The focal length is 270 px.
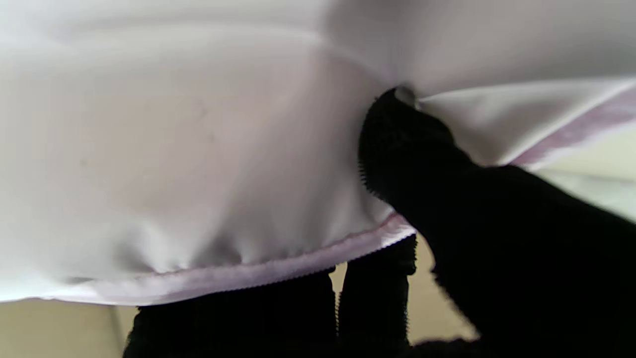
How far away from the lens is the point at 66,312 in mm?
260

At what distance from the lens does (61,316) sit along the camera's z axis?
0.259 meters

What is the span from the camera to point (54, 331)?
0.842 ft

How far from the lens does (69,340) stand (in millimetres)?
257

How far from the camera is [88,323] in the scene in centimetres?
26.2

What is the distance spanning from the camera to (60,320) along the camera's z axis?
0.849ft
